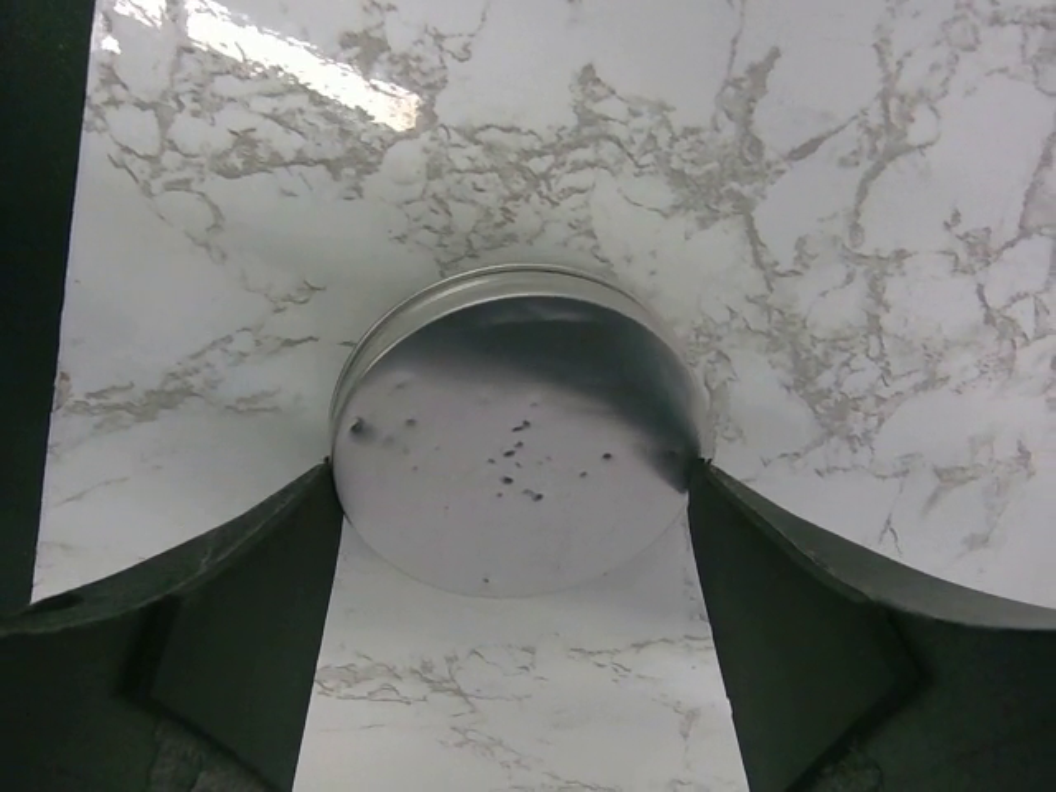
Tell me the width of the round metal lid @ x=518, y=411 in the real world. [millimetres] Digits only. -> 80
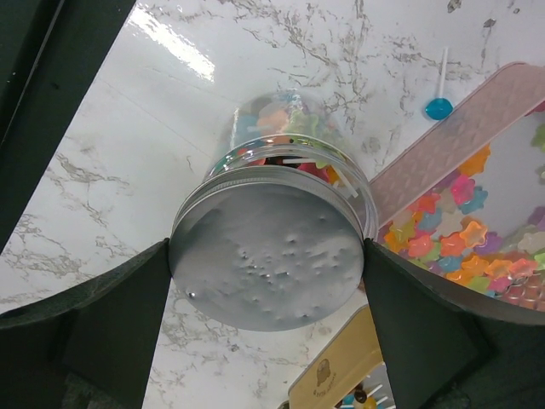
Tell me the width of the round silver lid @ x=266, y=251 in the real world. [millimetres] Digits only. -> 80
